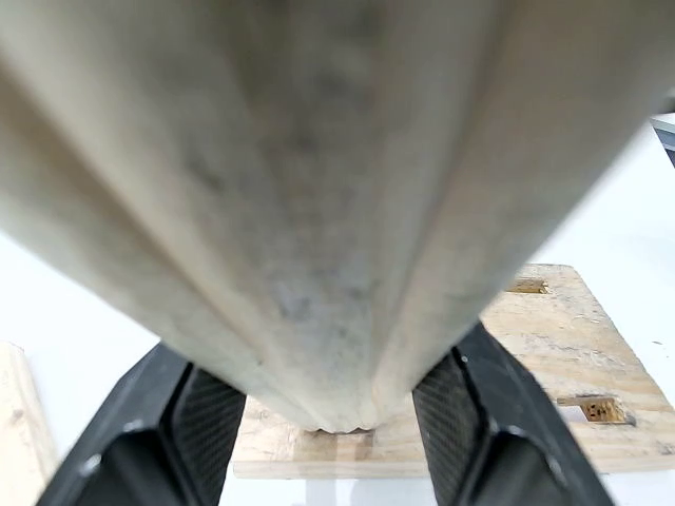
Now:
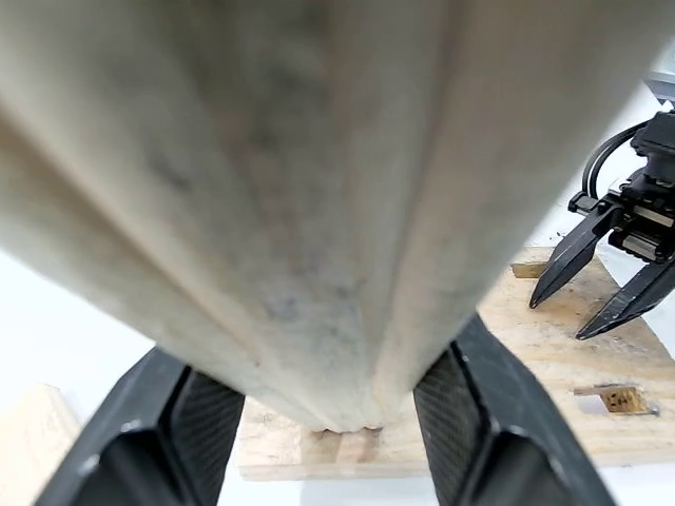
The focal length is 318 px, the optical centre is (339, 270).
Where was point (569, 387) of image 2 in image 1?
hidden
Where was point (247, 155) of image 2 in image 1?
moved
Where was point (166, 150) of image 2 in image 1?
moved
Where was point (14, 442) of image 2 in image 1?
out of view
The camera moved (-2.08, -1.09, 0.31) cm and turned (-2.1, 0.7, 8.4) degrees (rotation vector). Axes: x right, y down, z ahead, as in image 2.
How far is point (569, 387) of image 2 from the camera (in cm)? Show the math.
In image 1: hidden, so can't triangulate
Depth by eye ≈ 17.7 cm
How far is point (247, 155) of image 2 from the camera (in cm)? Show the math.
In image 1: it moved, so can't triangulate
Depth by eye ≈ 3.3 cm
